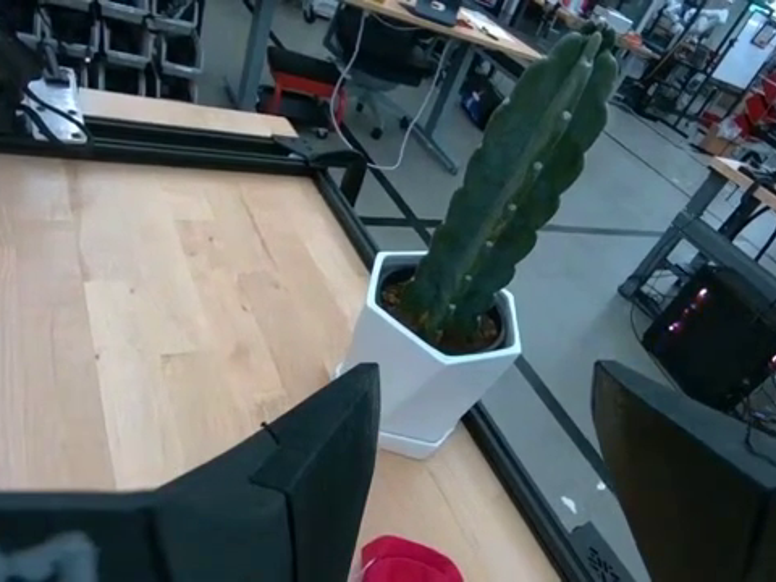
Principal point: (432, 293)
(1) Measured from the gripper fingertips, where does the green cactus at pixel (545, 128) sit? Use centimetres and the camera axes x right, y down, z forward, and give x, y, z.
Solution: [5.9, -12.2, 21.5]
